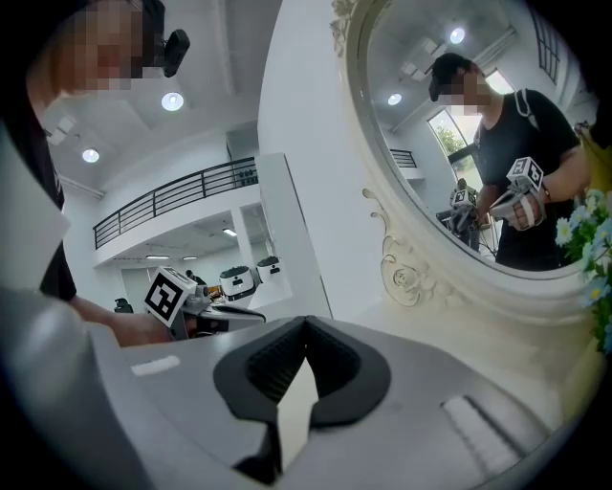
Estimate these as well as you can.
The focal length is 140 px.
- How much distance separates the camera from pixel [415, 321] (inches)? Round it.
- Depth: 10 inches.
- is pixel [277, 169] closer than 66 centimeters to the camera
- nope
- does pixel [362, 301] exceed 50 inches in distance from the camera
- nope
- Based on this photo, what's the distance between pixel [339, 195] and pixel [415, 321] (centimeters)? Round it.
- ~45 centimeters
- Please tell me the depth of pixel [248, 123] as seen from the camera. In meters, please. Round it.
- I'd say 3.46 meters.
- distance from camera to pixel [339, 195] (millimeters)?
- Somewhere near 503 millimeters.
